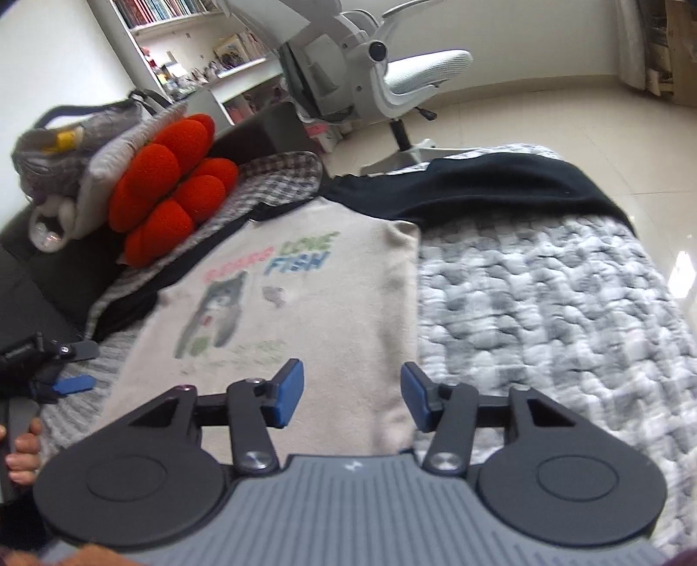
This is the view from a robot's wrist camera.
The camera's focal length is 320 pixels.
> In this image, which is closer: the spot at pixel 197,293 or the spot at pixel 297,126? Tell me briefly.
Closer: the spot at pixel 197,293
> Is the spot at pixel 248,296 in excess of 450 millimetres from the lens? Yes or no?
No.
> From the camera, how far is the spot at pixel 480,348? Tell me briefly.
About 192 millimetres from the camera.
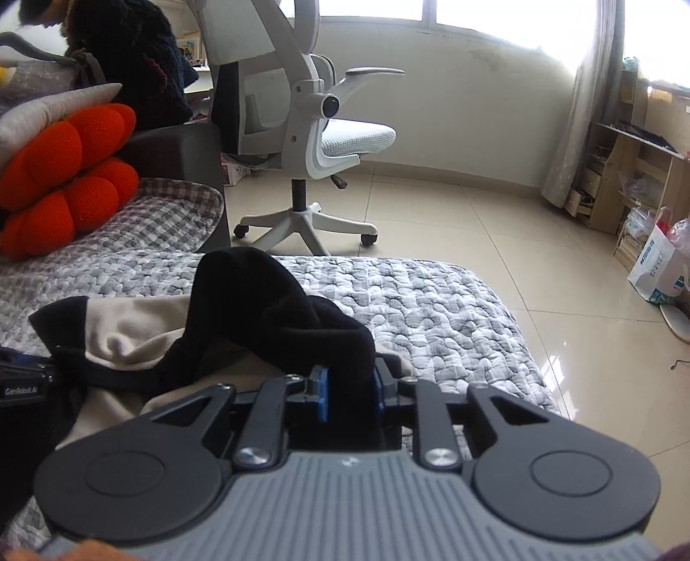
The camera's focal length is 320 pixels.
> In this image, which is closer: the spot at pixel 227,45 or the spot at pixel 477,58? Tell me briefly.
Closer: the spot at pixel 227,45
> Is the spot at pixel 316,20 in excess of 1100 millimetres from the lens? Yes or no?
No.
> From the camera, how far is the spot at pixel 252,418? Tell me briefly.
About 70 millimetres from the camera.
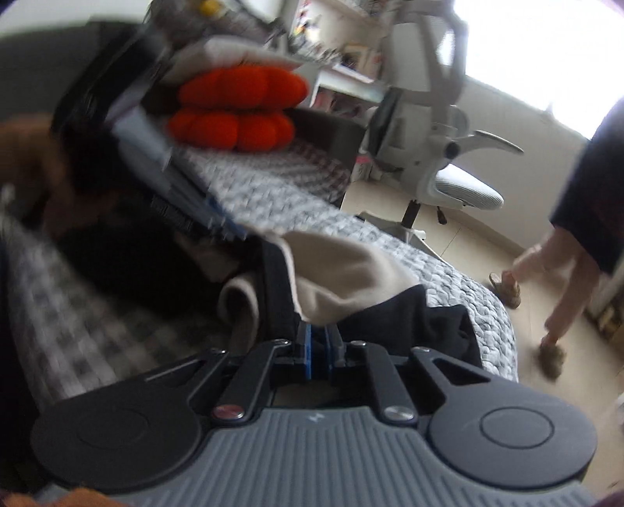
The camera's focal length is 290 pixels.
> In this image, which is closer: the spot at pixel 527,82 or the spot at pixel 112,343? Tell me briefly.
Closer: the spot at pixel 112,343
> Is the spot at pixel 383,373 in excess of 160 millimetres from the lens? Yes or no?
No.
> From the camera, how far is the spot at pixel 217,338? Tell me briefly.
About 218 millimetres from the camera.
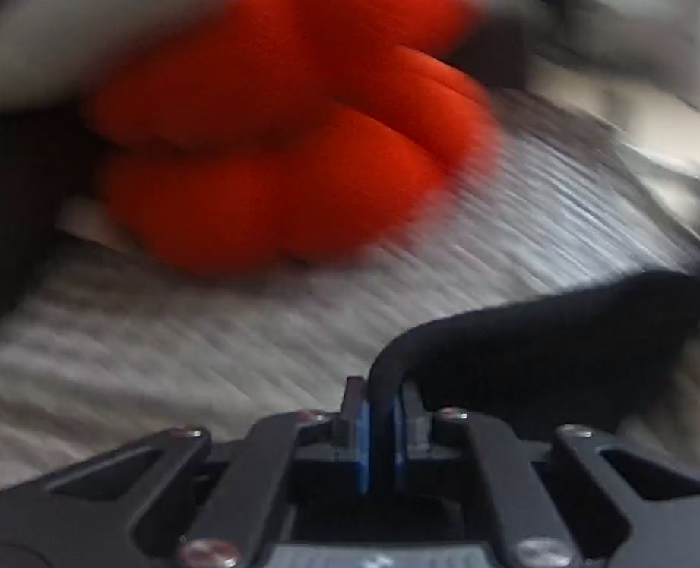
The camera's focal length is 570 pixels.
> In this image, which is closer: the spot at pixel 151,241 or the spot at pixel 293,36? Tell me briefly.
Closer: the spot at pixel 293,36
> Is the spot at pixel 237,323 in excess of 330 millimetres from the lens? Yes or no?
Yes.
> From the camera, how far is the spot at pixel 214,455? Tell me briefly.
About 92 millimetres from the camera.
